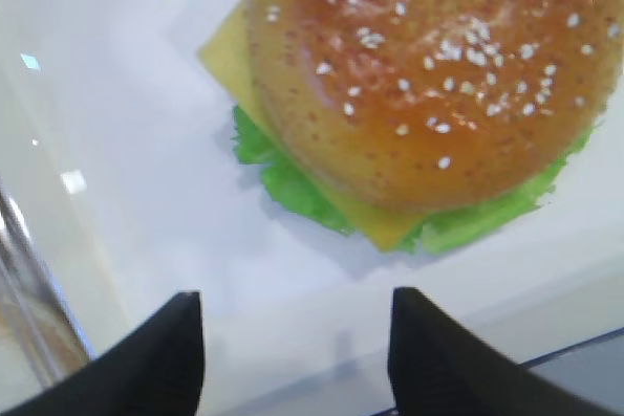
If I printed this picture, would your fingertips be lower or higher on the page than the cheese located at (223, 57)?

lower

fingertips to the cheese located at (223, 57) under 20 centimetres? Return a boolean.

true

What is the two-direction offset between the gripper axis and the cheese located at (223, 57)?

left by 2.0 centimetres; up by 6.2 centimetres

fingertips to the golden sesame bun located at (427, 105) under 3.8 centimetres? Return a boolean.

false

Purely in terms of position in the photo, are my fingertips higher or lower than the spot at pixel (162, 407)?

higher

